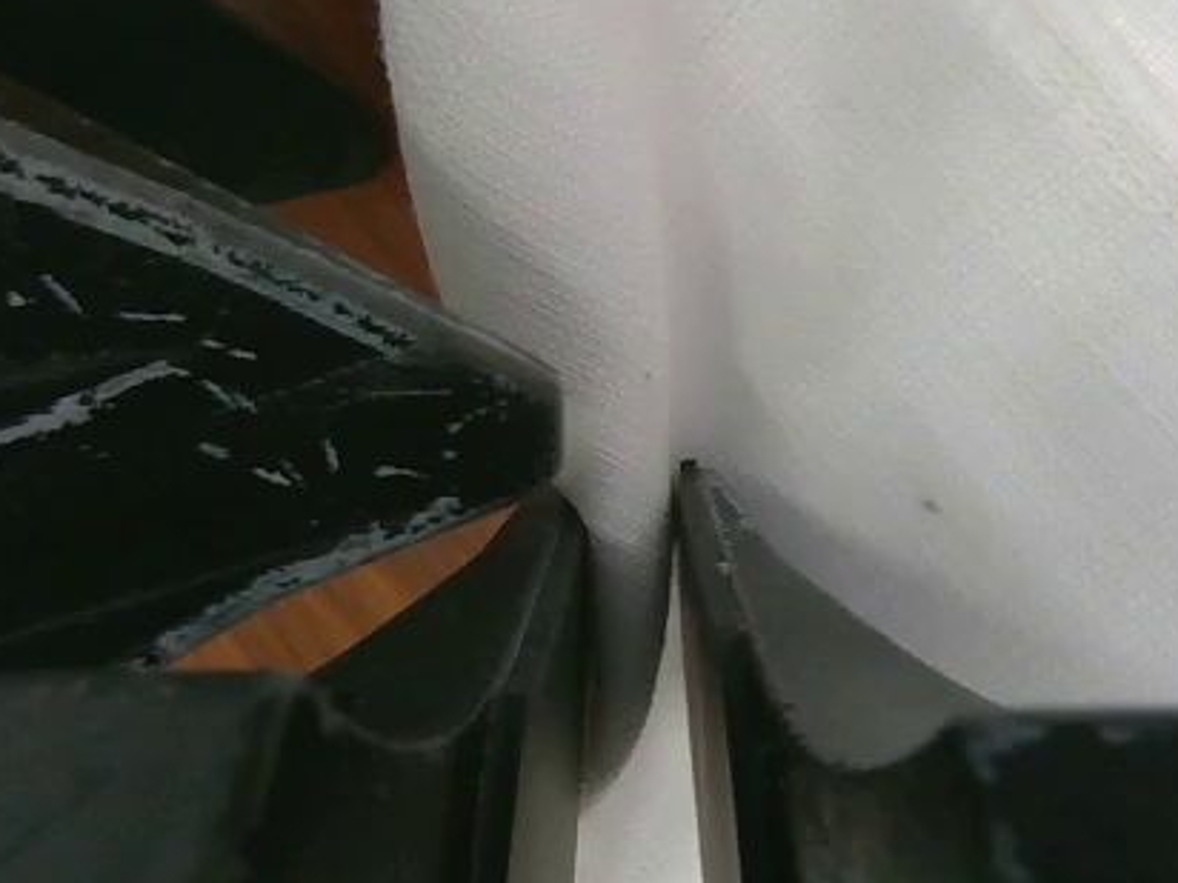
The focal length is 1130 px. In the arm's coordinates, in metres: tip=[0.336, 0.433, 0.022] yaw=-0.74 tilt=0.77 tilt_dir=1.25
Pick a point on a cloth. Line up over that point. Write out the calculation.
Cloth: pixel (970, 78)
Spot straight below the gripper: (649, 480)
Error right in the picture ~ 0.041 m
Error up in the picture ~ 0.053 m
Picture right, in the arm's axes = (cos(yaw), sin(yaw)) = (cos(-0.74), sin(-0.74)) = (0.738, -0.674)
Picture up, in the arm's axes = (-sin(yaw), cos(yaw)) = (0.674, 0.738)
Move = error right * picture right + error up * picture up = 0.041 * (0.738, -0.674) + 0.053 * (0.674, 0.738) = (0.066, 0.011) m
Goal = tip + move = (0.336, 0.433) + (0.066, 0.011) = (0.402, 0.444) m
Distance to move = sqrt(0.066**2 + 0.011**2) = 0.067 m
Lined up before the move (within 0.02 m)? 0.067 >= 0.02, so no
